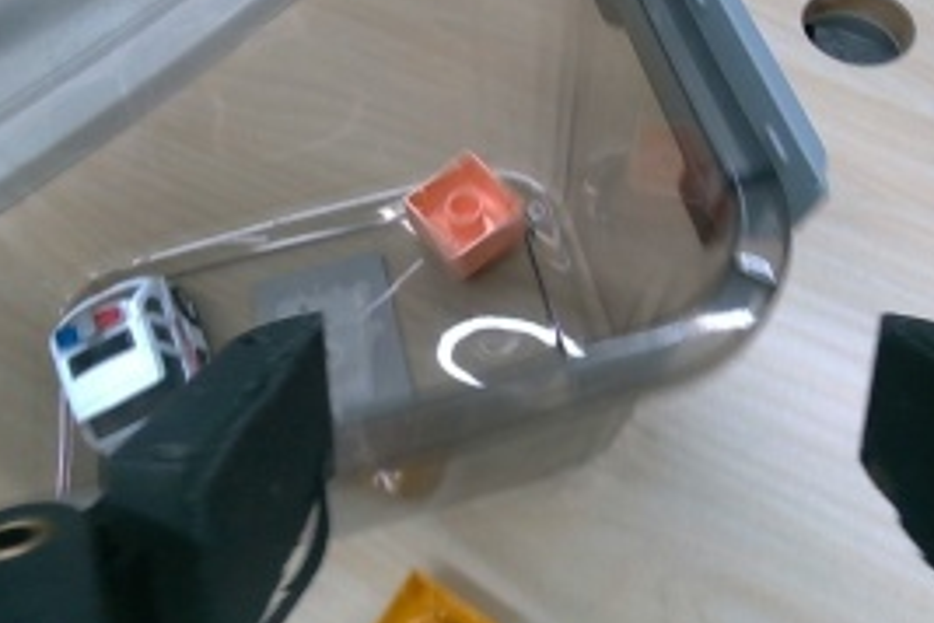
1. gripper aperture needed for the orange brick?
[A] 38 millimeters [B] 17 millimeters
A
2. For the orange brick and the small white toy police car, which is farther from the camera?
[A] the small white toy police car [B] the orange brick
B
